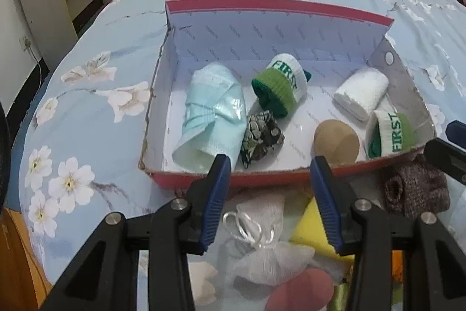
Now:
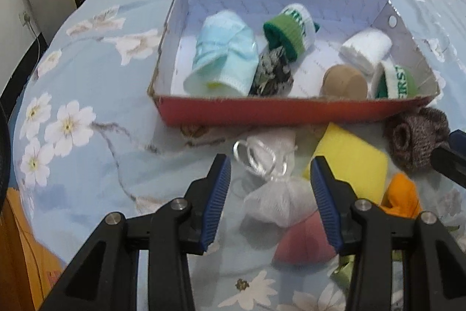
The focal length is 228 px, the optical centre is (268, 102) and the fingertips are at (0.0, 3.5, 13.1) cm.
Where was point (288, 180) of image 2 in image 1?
[275, 247]
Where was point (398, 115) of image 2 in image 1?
[391, 166]
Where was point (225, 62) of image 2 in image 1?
[213, 128]
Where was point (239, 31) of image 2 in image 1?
[227, 90]
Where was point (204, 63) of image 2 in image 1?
[191, 133]
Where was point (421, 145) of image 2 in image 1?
[414, 196]
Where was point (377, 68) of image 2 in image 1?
[371, 116]
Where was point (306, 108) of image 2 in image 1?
[294, 176]
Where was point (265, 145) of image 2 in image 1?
[252, 216]
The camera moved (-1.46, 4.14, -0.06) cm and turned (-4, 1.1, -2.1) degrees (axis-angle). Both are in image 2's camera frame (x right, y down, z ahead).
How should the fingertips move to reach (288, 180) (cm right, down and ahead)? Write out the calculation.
Same point in image 1: (275, 247)
Lens distortion: too large to triangulate
Depth ~ 14.6 cm
Right of the camera ~ 1.3 cm
Down from the camera ~ 5.2 cm
From the fingertips = (right, down, depth) - fingertips = (1.3, 5.2, 14.6) - (0.0, 3.5, 13.1) = (1.3, 1.7, 1.5) cm
Would closing now pinch that exact spot? no
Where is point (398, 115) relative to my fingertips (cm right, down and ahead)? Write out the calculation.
Same point in image 1: (391, 166)
Lens distortion: too large to triangulate
Depth ~ 20.6 cm
Right of the camera ~ 13.3 cm
Down from the camera ~ 1.3 cm
From the fingertips = (right, down, depth) - fingertips = (13.3, 1.3, 20.6) - (0.0, 3.5, 13.1) = (13.3, -2.2, 7.5) cm
Would closing now pinch that exact spot? no
